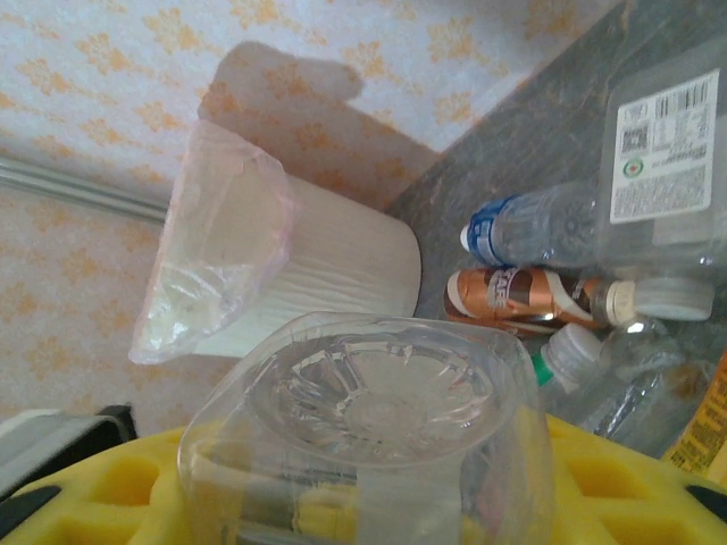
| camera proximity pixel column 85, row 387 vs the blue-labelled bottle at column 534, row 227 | the blue-labelled bottle at column 534, row 227 |
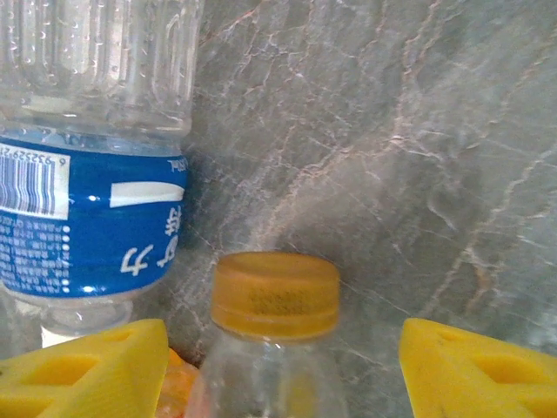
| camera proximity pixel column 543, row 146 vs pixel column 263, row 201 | pixel column 543, row 146 |
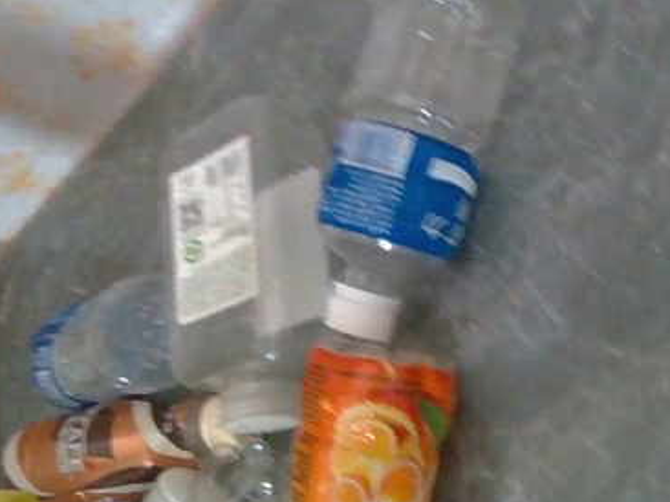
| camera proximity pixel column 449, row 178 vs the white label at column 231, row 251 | pixel column 449, row 178 |
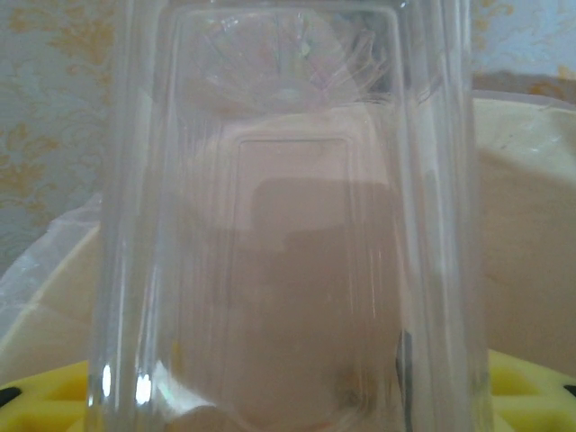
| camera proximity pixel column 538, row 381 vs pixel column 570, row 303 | pixel column 538, row 381 |
